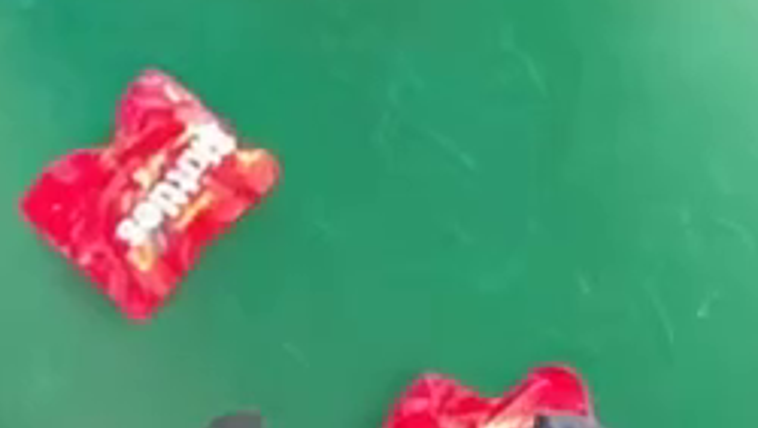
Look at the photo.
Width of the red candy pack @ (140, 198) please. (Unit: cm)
About 5 centimeters, judging by the image.

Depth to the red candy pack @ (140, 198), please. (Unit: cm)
About 37 centimeters.

